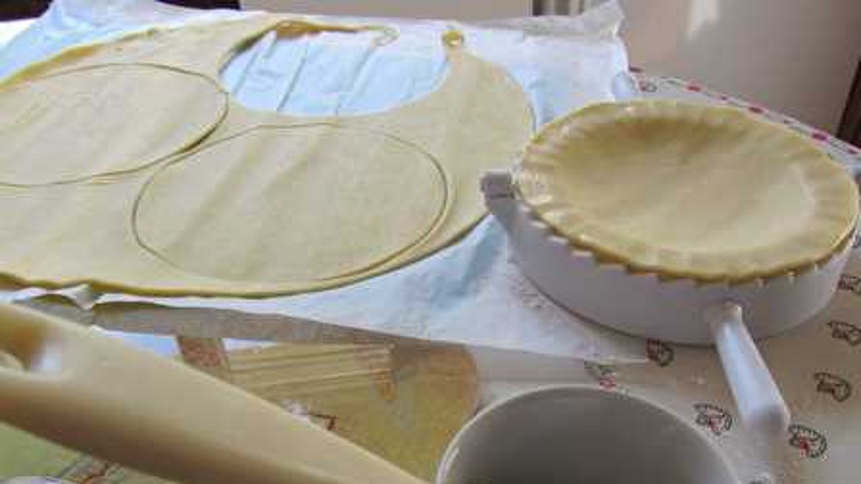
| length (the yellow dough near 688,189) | 142 mm. |
